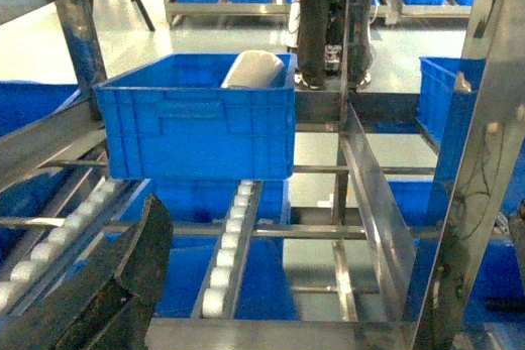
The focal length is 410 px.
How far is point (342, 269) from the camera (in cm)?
113.6
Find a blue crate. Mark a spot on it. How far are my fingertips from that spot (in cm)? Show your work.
Where the fingertips would meet: pixel (343, 218), depth ≈ 10.0 cm
Blue crate: pixel (176, 126), depth ≈ 65.9 cm
Ahead = object depth - fingertip depth = 65.9 - 10.0 = 55.9 cm
Right of the fingertips ≈ -22.2 cm
Down from the fingertips ≈ -2.3 cm
Total distance = √(ahead² + right² + down²) = √(55.9² + (-22.2)² + (-2.3)²) = 60.2 cm
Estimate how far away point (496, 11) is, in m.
0.225
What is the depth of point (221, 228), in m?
0.591
